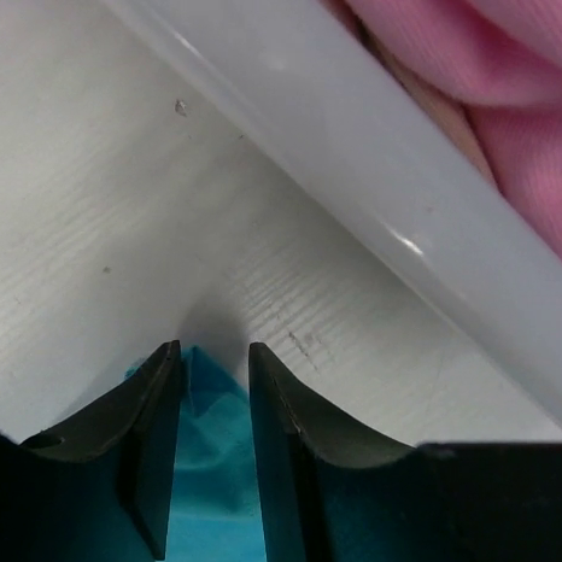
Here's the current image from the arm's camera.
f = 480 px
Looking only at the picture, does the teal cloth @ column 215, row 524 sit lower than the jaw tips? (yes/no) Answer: Yes
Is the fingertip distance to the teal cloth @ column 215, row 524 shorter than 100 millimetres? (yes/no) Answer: Yes
